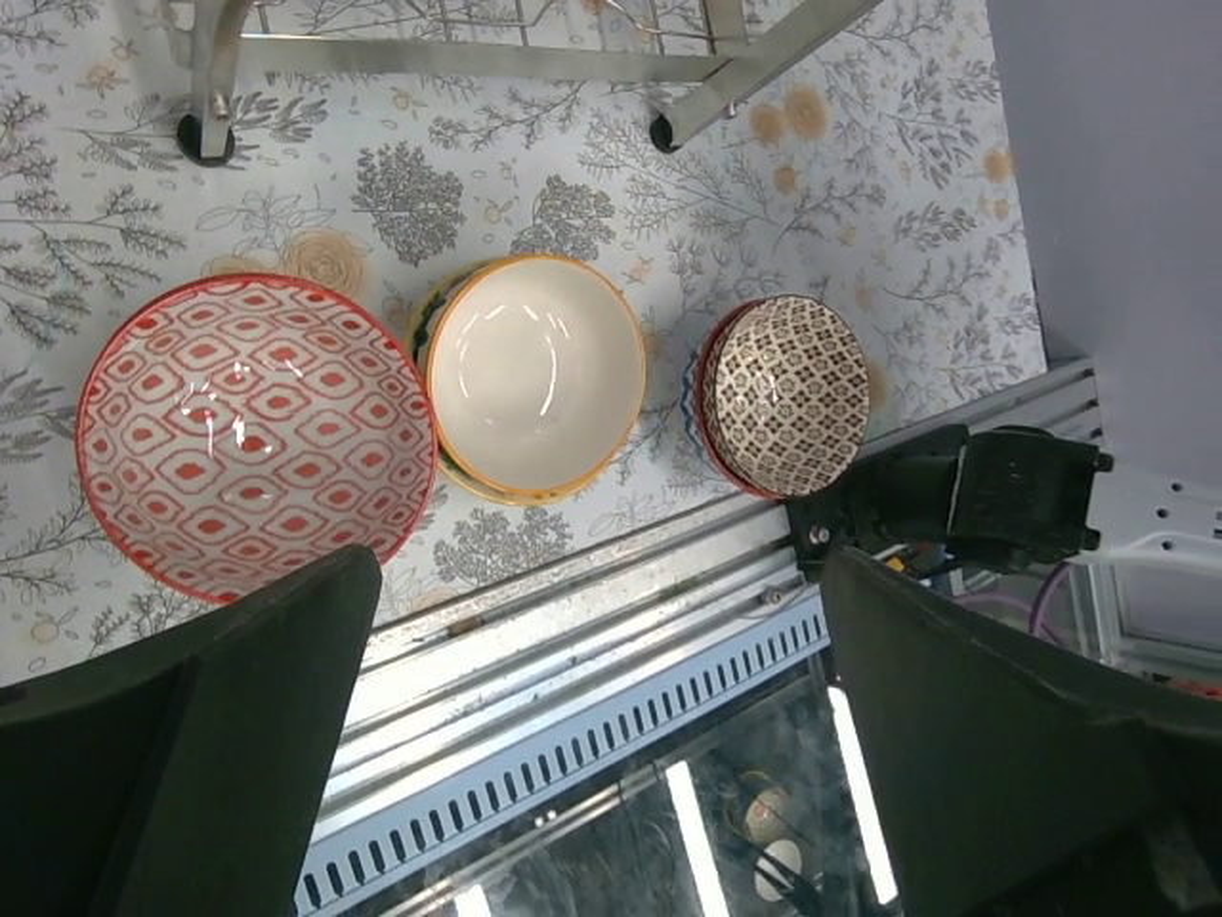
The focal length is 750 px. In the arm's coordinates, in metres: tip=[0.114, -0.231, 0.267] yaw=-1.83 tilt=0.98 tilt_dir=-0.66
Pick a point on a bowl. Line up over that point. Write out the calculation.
Bowl: at (256, 438)
Where the gripper would land: (389, 513)
Error right in the image ~ -0.044 m
Error up in the image ~ 0.030 m
Image right, in the arm's axes = (cos(yaw), sin(yaw)) = (cos(-1.83), sin(-1.83)) = (-0.256, -0.967)
Image up, in the arm's axes = (-sin(yaw), cos(yaw)) = (0.967, -0.256)
Move = error right * image right + error up * image up = -0.044 * (-0.256, -0.967) + 0.030 * (0.967, -0.256) = (0.040, 0.035) m
Goal = tip + move = (0.114, -0.231) + (0.040, 0.035) = (0.154, -0.196) m
Distance to move = sqrt(0.040**2 + 0.035**2) = 0.053 m
Already lined up (within 0.02 m)? 0.053 >= 0.02, so no
